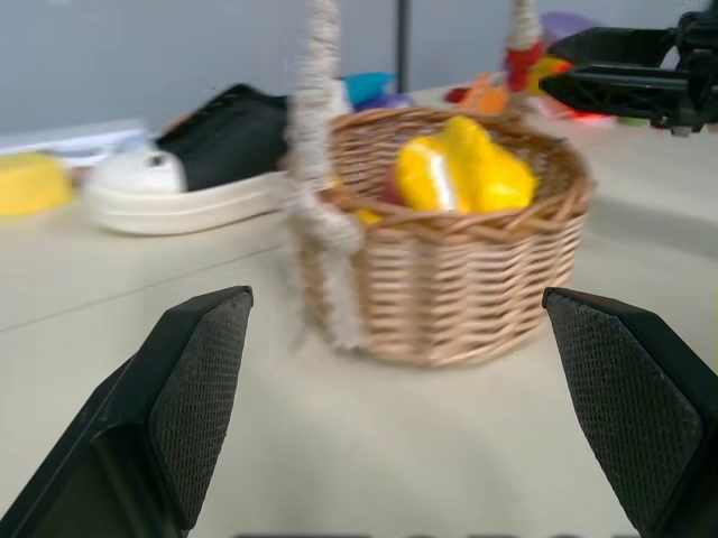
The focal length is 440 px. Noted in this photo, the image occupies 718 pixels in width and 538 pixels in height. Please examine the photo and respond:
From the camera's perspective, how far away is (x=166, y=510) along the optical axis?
65mm

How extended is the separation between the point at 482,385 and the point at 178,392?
210 mm

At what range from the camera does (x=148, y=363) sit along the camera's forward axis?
0.065 metres

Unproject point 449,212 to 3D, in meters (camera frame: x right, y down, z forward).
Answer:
(0.042, -0.027, 0.205)

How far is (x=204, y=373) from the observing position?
0.242 ft

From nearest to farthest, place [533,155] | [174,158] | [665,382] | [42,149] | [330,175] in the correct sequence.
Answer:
[665,382] → [330,175] → [533,155] → [174,158] → [42,149]

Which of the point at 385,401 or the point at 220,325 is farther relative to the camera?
the point at 385,401

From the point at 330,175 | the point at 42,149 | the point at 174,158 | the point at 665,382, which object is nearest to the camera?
the point at 665,382

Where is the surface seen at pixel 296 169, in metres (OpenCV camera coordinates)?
(-0.030, -0.050, 0.216)

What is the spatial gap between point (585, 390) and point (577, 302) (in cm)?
1.8

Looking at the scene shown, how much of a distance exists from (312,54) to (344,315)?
0.425 feet

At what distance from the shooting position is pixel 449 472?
201 millimetres

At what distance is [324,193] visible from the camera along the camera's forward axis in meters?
0.221

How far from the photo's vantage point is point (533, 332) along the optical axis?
0.264 meters

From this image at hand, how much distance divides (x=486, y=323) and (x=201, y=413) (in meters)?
0.196

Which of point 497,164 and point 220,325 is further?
point 497,164

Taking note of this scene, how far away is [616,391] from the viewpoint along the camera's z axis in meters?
0.074

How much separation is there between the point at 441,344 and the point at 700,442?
0.191 meters

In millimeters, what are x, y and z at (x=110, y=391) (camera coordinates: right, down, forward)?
(-35, 17, 61)

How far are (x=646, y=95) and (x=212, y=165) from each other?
322 mm

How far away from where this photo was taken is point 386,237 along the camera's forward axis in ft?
0.696

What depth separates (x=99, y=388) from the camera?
0.062 meters
